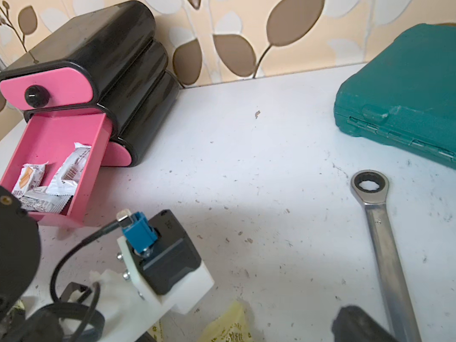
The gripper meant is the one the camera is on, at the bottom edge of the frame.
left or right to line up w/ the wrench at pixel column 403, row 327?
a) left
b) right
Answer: b
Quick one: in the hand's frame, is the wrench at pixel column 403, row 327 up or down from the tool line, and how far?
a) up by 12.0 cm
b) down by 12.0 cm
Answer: b
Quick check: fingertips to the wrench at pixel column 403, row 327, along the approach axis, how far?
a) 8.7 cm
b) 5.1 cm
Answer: a
